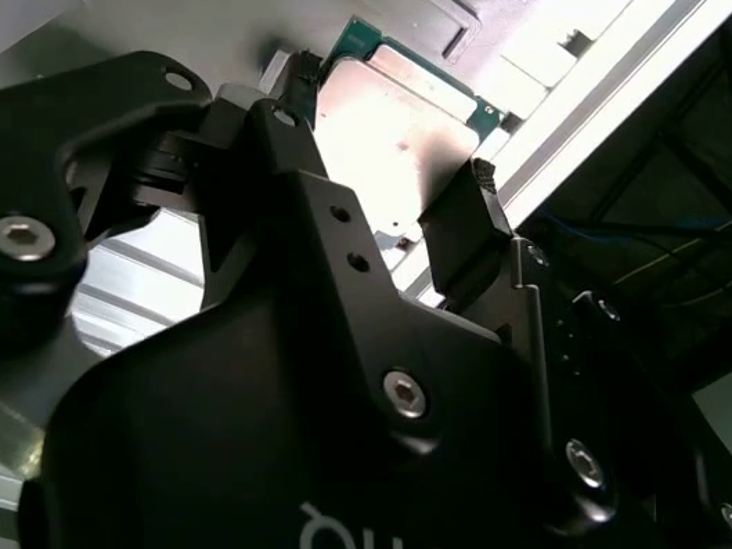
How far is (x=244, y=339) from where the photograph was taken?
73mm

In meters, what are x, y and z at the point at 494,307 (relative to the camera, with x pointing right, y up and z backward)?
(0.027, -0.007, -0.118)

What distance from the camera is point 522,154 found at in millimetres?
251

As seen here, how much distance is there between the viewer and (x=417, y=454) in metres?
0.066

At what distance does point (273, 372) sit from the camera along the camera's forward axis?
0.072m

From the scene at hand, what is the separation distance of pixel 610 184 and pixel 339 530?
1284mm

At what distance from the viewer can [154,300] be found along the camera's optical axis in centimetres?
30.0

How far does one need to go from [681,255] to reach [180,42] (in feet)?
4.660

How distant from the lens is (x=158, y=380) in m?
0.063

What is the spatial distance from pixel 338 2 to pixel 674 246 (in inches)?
53.66

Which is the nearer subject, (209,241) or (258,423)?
(258,423)

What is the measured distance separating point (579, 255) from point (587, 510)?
135.3cm

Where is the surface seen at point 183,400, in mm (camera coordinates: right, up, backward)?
(-21, -15, -63)

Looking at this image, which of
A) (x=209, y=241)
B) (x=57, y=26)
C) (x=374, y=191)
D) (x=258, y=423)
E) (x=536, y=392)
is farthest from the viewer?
(x=57, y=26)

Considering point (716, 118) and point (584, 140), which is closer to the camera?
point (584, 140)

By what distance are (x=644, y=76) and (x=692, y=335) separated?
1549mm

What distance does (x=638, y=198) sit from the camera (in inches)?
48.42

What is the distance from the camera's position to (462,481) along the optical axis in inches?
2.94

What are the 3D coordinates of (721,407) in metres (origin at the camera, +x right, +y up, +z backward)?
(0.727, -0.272, -1.153)

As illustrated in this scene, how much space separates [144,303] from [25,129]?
0.797ft

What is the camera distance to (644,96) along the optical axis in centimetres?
23.2

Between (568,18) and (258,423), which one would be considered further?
(568,18)

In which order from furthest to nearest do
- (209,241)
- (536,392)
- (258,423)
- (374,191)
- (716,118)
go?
(716,118), (374,191), (209,241), (536,392), (258,423)
